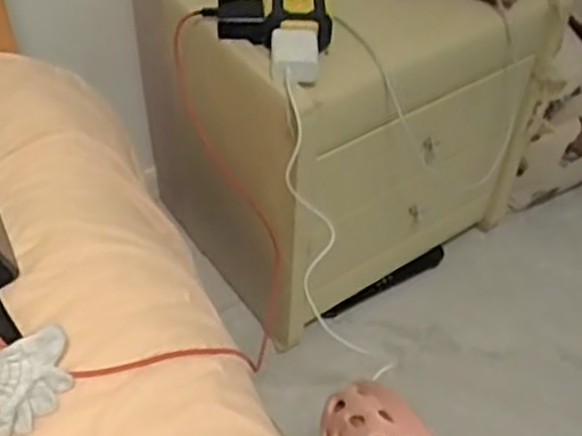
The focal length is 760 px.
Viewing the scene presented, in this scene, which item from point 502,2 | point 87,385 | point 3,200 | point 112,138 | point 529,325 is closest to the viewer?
point 87,385

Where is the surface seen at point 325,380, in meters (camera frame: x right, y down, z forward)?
(0.053, 0.255, 1.194)

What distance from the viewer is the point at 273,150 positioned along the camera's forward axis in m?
0.90

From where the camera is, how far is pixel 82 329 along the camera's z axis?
0.65 meters

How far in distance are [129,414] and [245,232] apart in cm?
54.7

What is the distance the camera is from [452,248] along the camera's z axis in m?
1.34

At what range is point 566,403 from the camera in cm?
115.9

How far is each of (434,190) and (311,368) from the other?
13.38 inches

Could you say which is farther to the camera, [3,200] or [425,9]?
[425,9]

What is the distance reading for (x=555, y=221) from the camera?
56.08 inches

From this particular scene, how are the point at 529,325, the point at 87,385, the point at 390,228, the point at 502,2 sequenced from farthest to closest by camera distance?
1. the point at 529,325
2. the point at 390,228
3. the point at 502,2
4. the point at 87,385

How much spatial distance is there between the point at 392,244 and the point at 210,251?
31.3cm

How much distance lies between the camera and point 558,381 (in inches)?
46.64

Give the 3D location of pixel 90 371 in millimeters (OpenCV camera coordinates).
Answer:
(-164, 126, 621)

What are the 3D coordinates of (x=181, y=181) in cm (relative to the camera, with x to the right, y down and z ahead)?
(-18.2, -6.1, 125.7)

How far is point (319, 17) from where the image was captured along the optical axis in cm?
90.4

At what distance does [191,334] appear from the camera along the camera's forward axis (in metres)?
0.70

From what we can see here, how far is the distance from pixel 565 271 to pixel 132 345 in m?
0.92

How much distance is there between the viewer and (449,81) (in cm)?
103.5

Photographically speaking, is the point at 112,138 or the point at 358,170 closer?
the point at 112,138

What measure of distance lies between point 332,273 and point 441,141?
246 millimetres

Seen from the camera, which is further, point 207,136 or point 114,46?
point 114,46

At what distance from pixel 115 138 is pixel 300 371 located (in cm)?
51.4
